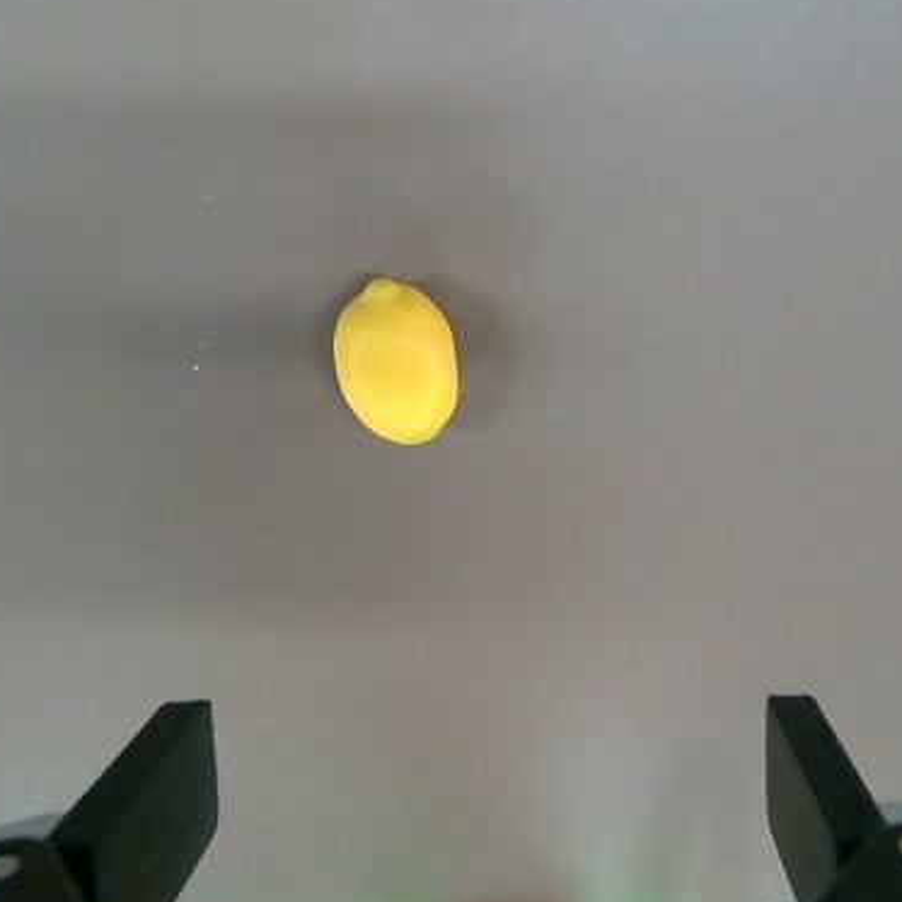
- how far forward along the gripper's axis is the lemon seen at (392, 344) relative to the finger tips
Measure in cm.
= 31.2
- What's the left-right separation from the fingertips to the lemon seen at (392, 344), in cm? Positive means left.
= +6.6
